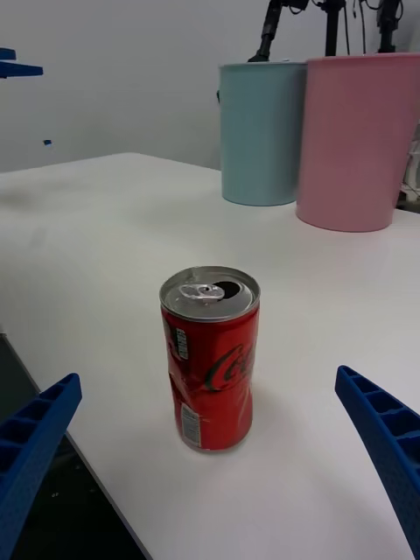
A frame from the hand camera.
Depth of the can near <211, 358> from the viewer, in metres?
0.169
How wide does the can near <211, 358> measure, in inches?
1.9
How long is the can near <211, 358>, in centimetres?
11.2
